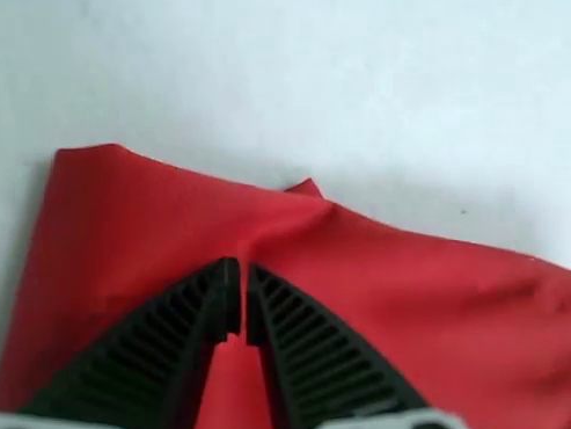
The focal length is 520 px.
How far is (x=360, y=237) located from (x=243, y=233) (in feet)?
0.108

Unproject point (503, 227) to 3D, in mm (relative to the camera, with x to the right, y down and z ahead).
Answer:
(66, 4, 162)

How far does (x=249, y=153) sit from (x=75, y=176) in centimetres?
4.7

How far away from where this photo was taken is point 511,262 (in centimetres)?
15.6

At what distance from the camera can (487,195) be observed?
16.0 centimetres

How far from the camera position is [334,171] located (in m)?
0.153

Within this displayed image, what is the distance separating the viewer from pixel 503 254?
15.5 centimetres

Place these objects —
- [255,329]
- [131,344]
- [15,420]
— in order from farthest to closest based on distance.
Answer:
[255,329] → [131,344] → [15,420]

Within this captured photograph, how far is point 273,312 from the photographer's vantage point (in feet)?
0.364

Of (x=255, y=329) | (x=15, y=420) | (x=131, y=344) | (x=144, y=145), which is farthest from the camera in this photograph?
(x=144, y=145)

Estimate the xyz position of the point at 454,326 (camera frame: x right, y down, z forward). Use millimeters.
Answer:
(49, 33, 156)

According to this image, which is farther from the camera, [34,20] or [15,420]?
[34,20]

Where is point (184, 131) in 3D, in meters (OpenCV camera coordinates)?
(-0.029, -0.023, 0.146)

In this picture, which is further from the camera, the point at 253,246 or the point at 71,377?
the point at 253,246

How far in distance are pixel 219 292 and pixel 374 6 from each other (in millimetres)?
95

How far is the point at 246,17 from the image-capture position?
14.7 cm

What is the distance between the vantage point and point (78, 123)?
14.2cm

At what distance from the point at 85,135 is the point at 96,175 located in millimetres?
16

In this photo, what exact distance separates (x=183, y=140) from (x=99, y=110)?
24 mm

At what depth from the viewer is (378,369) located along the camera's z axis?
3.68 inches

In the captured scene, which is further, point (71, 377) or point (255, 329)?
point (255, 329)

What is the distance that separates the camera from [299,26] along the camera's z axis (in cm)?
15.0
